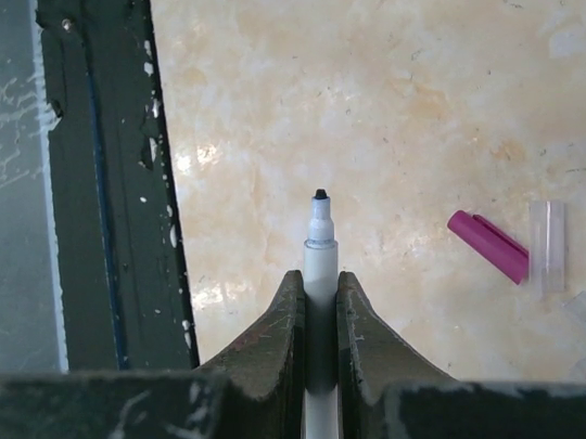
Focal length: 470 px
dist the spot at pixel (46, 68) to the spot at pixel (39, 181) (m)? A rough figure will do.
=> 0.09 m
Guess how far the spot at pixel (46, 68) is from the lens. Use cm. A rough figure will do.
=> 41 cm
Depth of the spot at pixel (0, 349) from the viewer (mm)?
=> 406 mm
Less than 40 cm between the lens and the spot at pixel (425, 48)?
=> Yes
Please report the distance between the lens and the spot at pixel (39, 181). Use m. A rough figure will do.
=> 0.40 m
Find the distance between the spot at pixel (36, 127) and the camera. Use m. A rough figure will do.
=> 0.41 m
